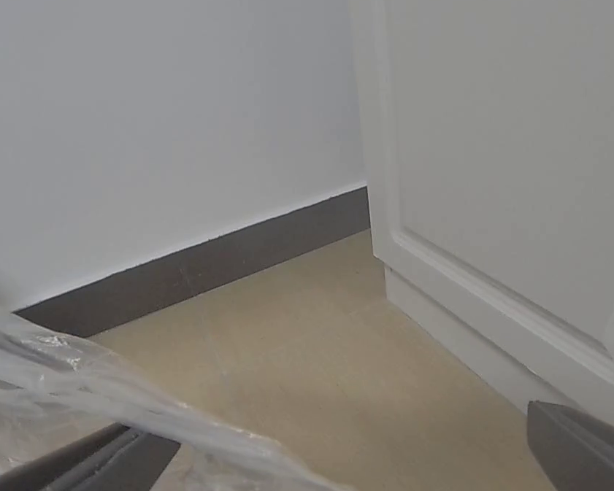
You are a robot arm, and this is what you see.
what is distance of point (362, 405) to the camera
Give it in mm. ~420 mm
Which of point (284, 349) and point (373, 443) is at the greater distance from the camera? point (284, 349)
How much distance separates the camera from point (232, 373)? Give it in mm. ~495 mm
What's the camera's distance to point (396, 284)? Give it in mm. ~520 mm
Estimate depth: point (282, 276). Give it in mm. ~674 mm
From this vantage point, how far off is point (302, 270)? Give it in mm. ~681 mm
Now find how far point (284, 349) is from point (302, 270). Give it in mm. ~191 mm
